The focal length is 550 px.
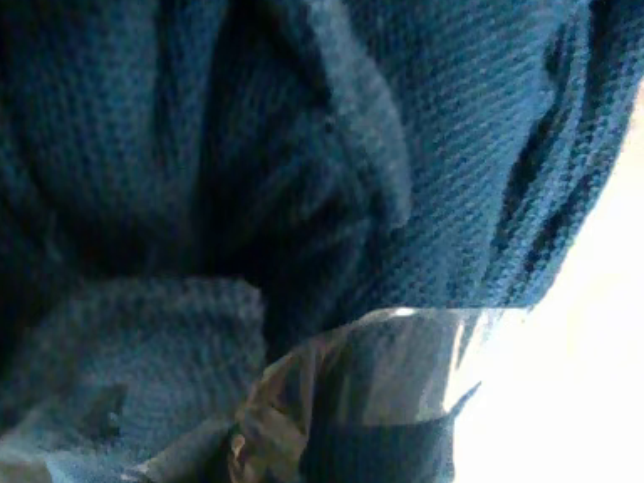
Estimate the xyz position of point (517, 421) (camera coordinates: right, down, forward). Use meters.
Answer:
(0.071, 0.067, 0.211)

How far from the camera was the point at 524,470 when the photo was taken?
0.217 metres

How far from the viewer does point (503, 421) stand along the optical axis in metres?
0.211

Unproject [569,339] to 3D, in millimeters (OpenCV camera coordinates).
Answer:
(84, 34, 202)

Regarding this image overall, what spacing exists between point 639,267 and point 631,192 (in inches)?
1.03

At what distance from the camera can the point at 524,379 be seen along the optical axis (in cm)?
20.6

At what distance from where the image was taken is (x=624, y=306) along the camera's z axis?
198 millimetres

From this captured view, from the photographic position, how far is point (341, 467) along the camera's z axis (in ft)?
0.221

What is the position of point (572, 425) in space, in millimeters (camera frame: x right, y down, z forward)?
(90, 67, 212)

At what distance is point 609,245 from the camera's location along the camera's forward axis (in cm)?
19.1

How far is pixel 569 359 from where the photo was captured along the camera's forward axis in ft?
0.669

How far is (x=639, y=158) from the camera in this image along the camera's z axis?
0.600ft

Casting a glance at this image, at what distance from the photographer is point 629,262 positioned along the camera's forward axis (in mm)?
193
